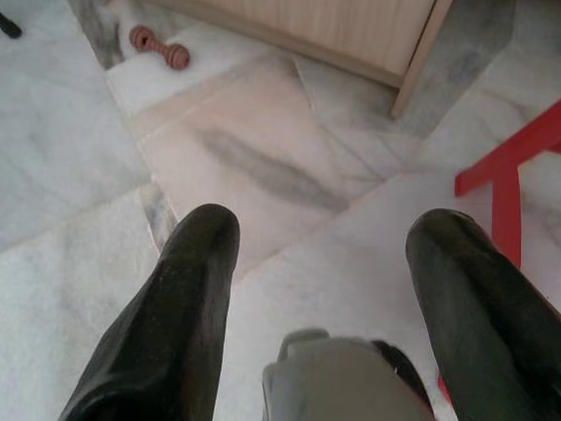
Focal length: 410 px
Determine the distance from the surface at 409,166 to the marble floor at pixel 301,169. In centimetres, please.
I'd say 17 cm.
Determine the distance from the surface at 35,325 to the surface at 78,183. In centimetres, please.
I'd say 21 cm.
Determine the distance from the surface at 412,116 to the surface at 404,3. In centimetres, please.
I'd say 21 cm.
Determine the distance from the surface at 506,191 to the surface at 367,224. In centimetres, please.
I'd say 19 cm.
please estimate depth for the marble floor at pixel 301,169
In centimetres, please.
Depth: 62 cm.
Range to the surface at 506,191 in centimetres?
About 47 cm from the camera.
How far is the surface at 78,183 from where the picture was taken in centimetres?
The depth is 61 cm.
